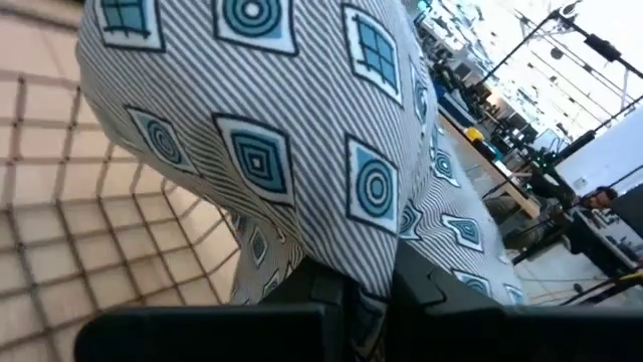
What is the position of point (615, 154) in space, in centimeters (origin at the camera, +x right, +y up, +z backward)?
(270.3, 26.1, -297.4)

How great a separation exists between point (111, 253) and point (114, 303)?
4.0cm

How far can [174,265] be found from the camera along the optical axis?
264 millimetres

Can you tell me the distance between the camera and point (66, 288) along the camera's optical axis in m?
0.206

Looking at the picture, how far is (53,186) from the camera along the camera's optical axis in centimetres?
24.9

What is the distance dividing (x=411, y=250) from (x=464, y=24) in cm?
397.1

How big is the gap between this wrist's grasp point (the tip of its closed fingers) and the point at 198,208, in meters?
0.252

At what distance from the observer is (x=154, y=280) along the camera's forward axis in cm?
24.5

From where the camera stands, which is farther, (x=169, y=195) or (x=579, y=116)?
(x=579, y=116)

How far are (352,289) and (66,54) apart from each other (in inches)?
17.50

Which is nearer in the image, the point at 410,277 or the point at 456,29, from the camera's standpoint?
the point at 410,277

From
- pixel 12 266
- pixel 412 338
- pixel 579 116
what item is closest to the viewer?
pixel 412 338

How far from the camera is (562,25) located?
3.018 meters

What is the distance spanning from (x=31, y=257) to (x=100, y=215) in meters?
0.056

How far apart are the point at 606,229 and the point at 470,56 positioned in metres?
2.067

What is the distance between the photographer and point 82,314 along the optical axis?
0.201 m

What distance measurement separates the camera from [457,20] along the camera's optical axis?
3396mm

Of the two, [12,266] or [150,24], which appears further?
[12,266]

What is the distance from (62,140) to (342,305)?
0.326 m

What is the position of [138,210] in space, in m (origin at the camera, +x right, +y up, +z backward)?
(-0.159, -0.024, -0.280)

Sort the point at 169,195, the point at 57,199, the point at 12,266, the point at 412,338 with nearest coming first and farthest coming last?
the point at 412,338, the point at 12,266, the point at 57,199, the point at 169,195

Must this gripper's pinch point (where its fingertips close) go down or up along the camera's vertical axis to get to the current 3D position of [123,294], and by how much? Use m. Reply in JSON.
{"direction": "down", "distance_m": 0.059}

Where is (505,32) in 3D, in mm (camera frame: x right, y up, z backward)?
(1844, 1506, -3243)

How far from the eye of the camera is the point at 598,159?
3030 millimetres

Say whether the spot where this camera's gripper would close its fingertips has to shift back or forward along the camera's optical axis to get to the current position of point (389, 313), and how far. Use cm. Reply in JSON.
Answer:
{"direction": "back", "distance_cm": 3.5}

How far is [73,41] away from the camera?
38.5 cm

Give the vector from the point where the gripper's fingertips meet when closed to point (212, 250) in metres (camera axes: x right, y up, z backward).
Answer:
(-0.111, -0.044, -0.189)
